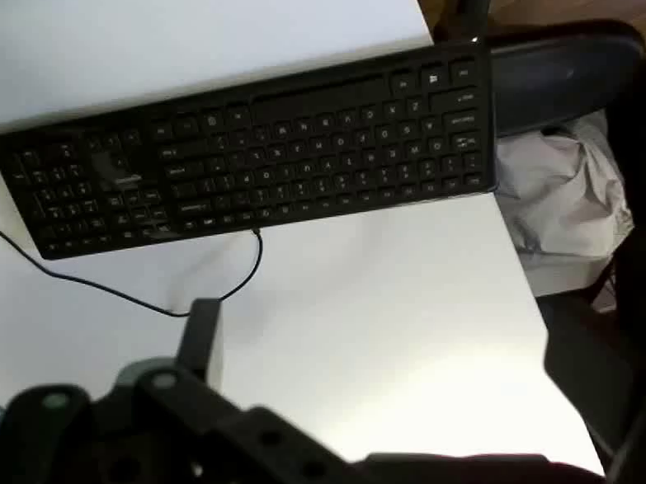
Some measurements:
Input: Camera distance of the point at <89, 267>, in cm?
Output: 63.7 cm
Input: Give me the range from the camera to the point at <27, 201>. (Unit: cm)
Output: 56.8 cm
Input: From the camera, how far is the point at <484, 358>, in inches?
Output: 27.5 in
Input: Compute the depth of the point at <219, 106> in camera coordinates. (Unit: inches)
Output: 20.4 in
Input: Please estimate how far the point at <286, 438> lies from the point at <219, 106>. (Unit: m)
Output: 0.460 m
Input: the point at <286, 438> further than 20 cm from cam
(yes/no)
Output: No
